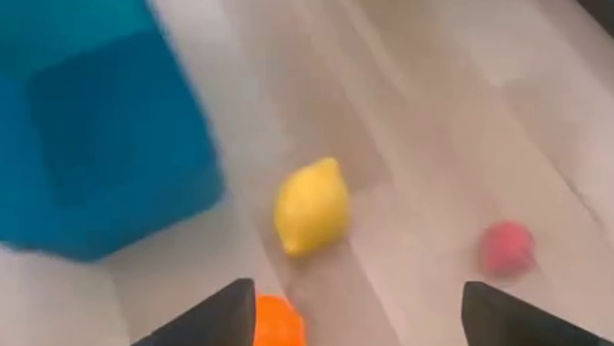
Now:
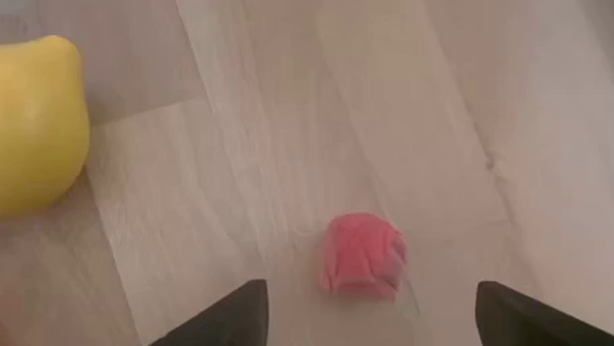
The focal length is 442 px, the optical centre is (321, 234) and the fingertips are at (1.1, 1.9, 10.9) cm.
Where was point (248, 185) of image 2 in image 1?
[426, 220]
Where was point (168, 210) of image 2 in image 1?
[386, 238]
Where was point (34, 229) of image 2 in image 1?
[317, 259]
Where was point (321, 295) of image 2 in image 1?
[484, 277]
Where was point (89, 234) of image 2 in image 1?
[347, 257]
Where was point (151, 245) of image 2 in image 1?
[382, 259]
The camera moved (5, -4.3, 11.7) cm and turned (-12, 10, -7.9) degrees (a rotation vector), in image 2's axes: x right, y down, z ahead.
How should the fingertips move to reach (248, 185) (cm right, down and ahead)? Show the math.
Same point in image 1: (426, 220)
Lens distortion: small
With the camera's turn undone = (426, 220) rotated by (12, -10, 7.9) degrees = (356, 136)
Disparity in x = 356 - 248 = 108 px
Pixels from centre = 356 - 321 = 35 px
Depth = (focal length × move right - pixels from centre × move ahead) / disparity = (442 × 5 - 35 × 11.7) / 108 = (2210 - 409.5) / 108 = 1800.5 / 108 = 16.7 cm
Right of the camera = (x - centre x) × depth / focal length = (248 - 321) × 16.7 / 442 = -2.8 cm
Down from the camera = (y - centre y) × depth / focal length = (185 - 234) × 16.7 / 442 = -1.9 cm
Offset = (right, down, depth) - fingertips = (-2.8, -1.9, 16.7) - (1.1, 1.9, 10.9) = (-3.9, -3.8, 5.8) cm
Would the fingertips close on that exact spot? no
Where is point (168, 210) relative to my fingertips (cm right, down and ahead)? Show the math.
Same point in image 1: (386, 238)
Lens distortion: small
With the camera's turn undone = (386, 238) rotated by (12, -10, 7.9) degrees = (314, 148)
Disparity in x = 314 - 168 = 146 px
Pixels from centre = 314 - 321 = -7 px
Depth = (focal length × move right - pixels from centre × move ahead) / disparity = (442 × 5 - (-7) × 11.7) / 146 = (2210 - (-81.9)) / 146 = 2291.9 / 146 = 15.7 cm
Right of the camera = (x - centre x) × depth / focal length = (168 - 321) × 15.7 / 442 = -5.4 cm
Down from the camera = (y - centre y) × depth / focal length = (210 - 234) × 15.7 / 442 = -0.9 cm
Offset = (right, down, depth) - fingertips = (-5.4, -0.9, 15.7) - (1.1, 1.9, 10.9) = (-6.5, -2.8, 4.8) cm
Would the fingertips close on that exact spot? no
